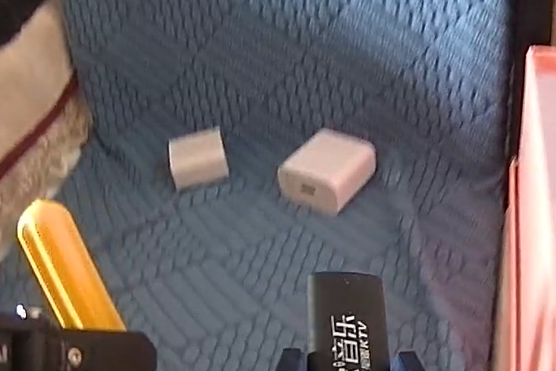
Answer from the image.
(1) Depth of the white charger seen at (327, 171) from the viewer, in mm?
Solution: 393
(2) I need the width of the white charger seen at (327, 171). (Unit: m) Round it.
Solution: 0.06
